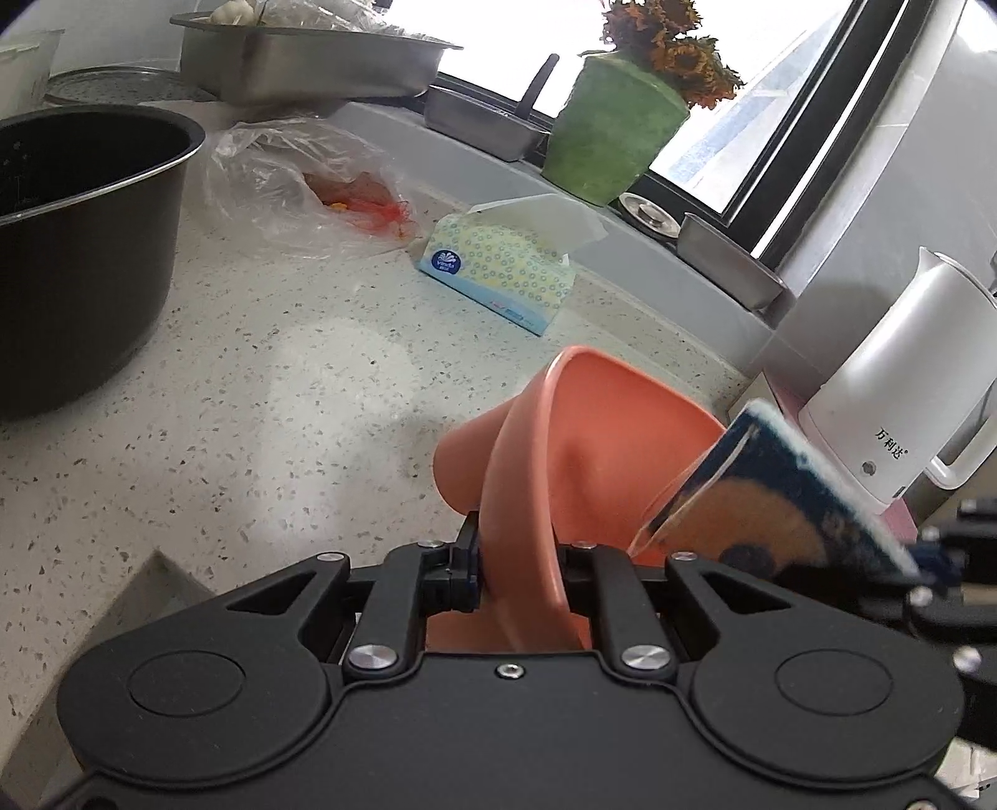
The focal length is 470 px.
- Suppose the fingers open to 7 centimetres. Is the tissue pack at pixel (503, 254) narrow enough to slip between them? Yes or no?
- no
- what move in the camera's directions, left/right, up/down and forward/back, gets the tissue pack at pixel (503, 254) to where the green vase at pixel (621, 113) is? Measure in cm.
- right 11.6 centimetres / up 16.2 centimetres / forward 0.2 centimetres
